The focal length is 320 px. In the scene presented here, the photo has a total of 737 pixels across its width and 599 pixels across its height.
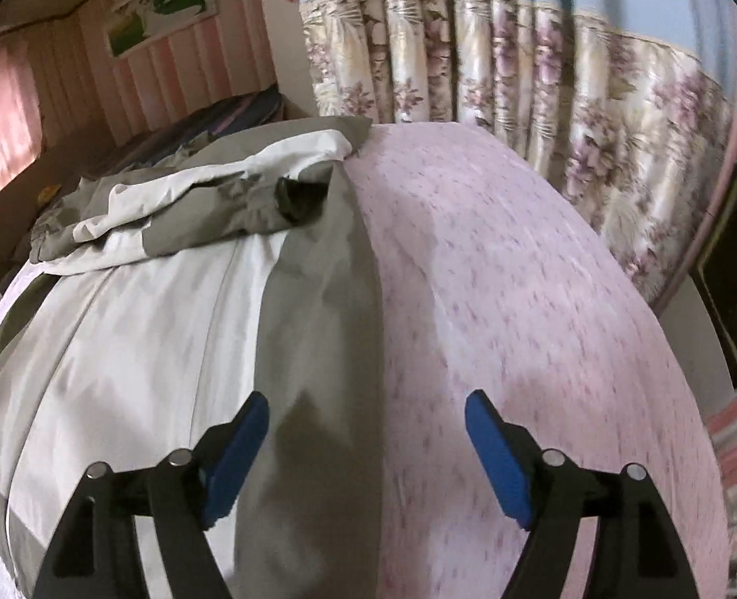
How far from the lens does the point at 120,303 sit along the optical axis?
199 mm

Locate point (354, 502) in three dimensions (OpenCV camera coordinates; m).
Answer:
(-0.005, 0.077, 0.102)

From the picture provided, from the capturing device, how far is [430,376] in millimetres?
148

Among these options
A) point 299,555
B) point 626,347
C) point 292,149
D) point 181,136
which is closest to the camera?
point 299,555

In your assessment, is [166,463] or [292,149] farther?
[292,149]

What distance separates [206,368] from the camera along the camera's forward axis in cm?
15.4

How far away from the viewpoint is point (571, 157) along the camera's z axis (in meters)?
0.420

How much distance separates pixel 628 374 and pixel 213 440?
19.6 cm

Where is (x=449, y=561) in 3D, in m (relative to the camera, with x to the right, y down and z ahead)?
(0.032, 0.100, 0.088)

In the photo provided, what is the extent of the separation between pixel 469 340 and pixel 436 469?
0.232 feet

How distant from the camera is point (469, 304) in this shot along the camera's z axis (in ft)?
0.583

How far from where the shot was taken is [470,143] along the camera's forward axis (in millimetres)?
360

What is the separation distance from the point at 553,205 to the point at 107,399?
0.376m

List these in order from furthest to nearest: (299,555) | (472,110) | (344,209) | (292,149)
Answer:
(472,110)
(292,149)
(344,209)
(299,555)

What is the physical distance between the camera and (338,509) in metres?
0.099

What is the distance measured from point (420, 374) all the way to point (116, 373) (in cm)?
18.4

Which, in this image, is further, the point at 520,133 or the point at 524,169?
the point at 520,133

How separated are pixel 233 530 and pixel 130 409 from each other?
90mm

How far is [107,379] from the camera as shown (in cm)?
14.4

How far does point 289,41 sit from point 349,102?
215.9 cm

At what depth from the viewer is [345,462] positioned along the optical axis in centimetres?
11.1

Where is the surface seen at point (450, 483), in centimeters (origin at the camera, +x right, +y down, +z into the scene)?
(3.4, 7.5, 11.1)

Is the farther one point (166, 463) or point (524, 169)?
point (524, 169)
